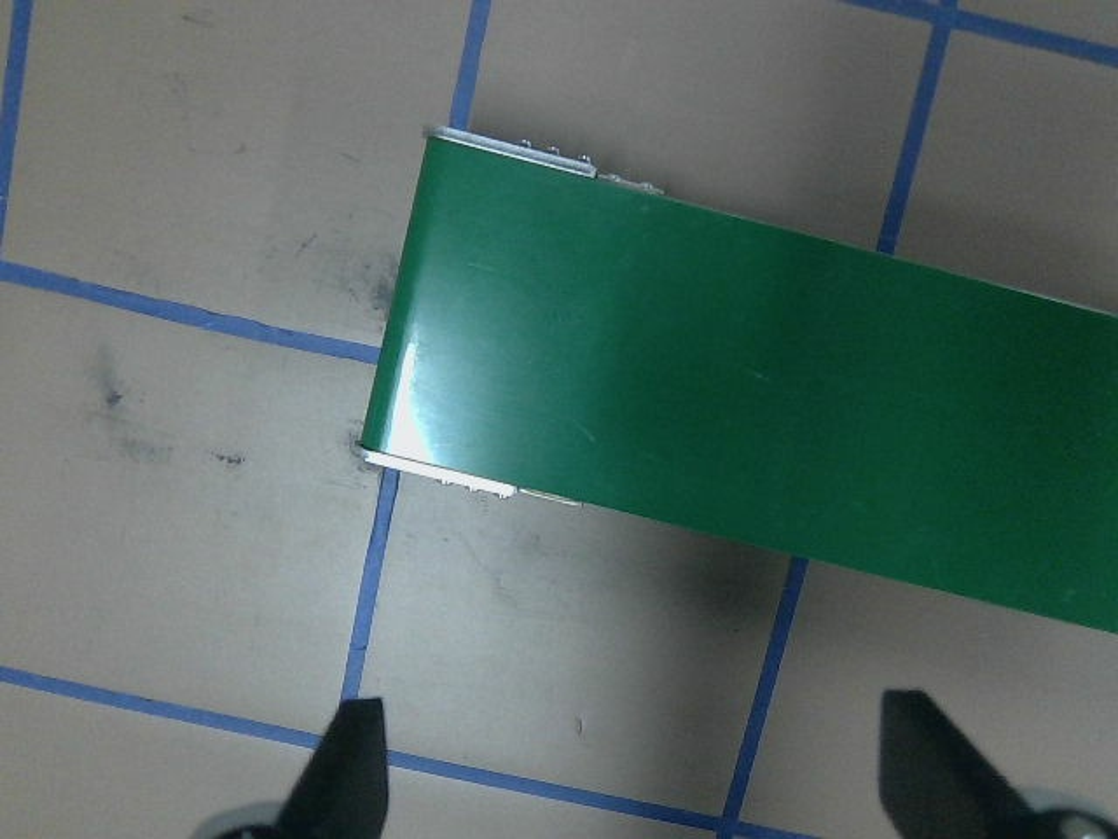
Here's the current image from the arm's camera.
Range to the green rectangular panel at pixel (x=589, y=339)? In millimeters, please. 385 mm
